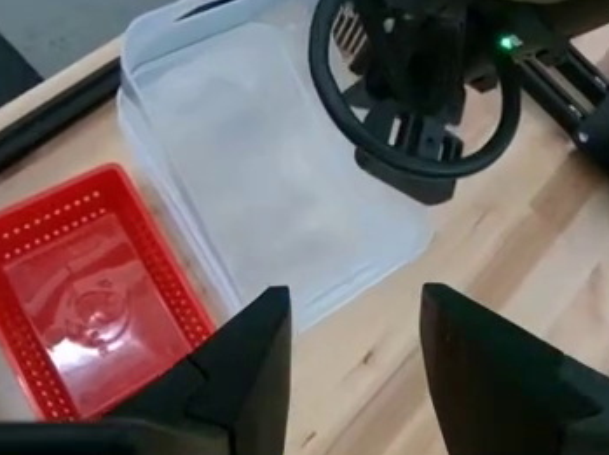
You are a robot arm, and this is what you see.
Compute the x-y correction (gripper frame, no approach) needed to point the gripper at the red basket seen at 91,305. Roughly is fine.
17 centimeters to the left, 15 centimeters down
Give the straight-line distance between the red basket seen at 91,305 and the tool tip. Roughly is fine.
about 35 centimeters
